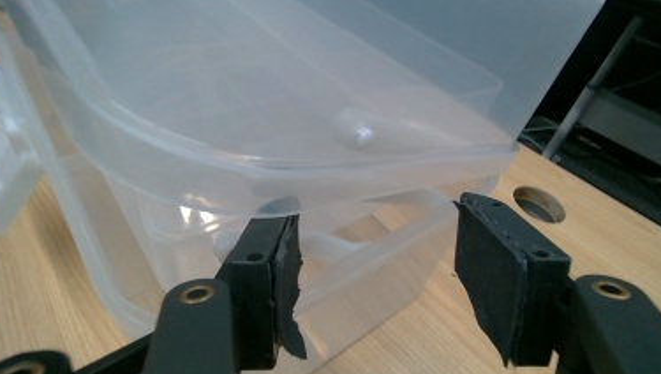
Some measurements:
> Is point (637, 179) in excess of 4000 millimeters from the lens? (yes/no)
no
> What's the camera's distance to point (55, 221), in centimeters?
24.7 centimeters
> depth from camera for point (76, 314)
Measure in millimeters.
205 millimeters
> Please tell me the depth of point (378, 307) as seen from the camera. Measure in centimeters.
20.8 centimeters
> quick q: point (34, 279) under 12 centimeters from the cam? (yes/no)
no
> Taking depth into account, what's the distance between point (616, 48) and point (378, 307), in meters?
1.492 meters
